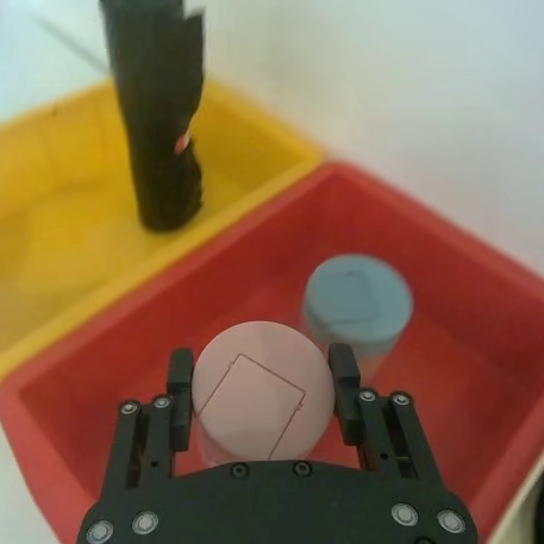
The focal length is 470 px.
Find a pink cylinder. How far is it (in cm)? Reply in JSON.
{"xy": [251, 394], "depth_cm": 15.5}
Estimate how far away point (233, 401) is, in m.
0.154
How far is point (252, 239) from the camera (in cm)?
34.1
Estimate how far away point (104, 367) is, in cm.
29.3
